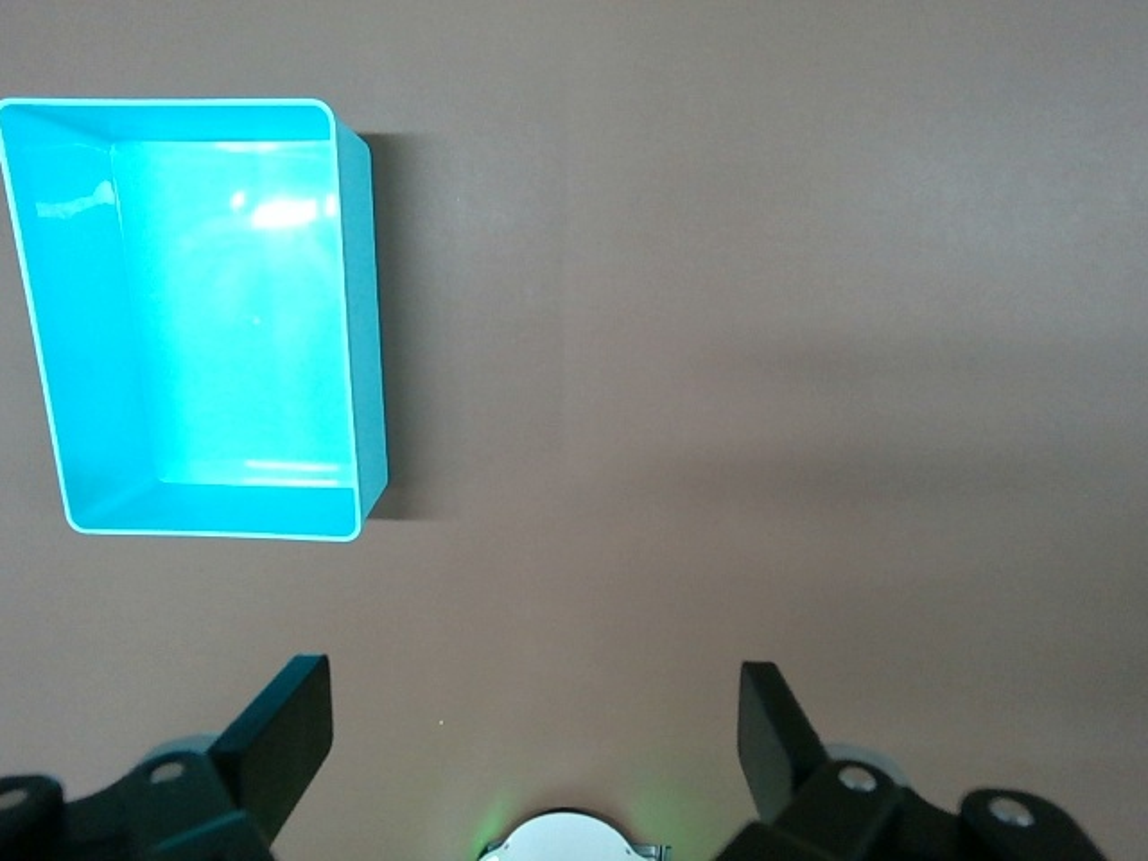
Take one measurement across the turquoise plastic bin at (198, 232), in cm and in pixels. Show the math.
Real size ≈ 32.1 cm
Edges: (182, 100), (205, 536)
Size in the image = √((205 - 182)² + (536 - 100)²) = 437 px
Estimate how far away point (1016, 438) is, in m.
0.602
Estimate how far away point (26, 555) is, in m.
0.664
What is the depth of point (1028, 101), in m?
0.543
